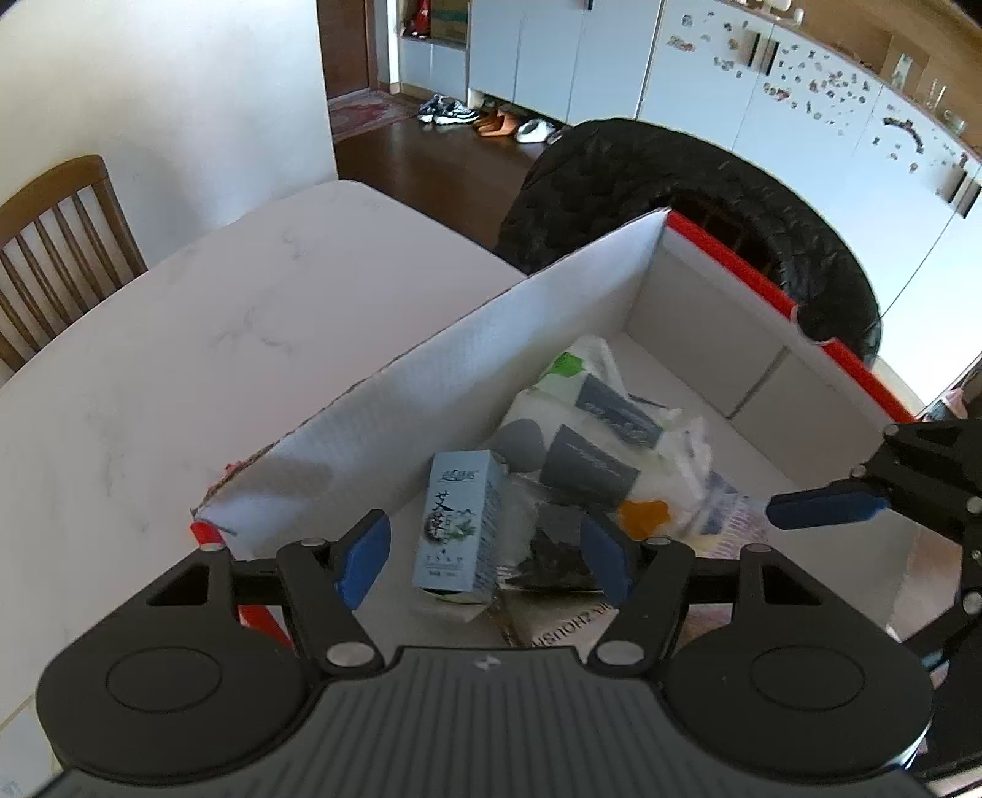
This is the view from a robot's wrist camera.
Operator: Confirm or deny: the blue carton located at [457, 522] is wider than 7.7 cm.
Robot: no
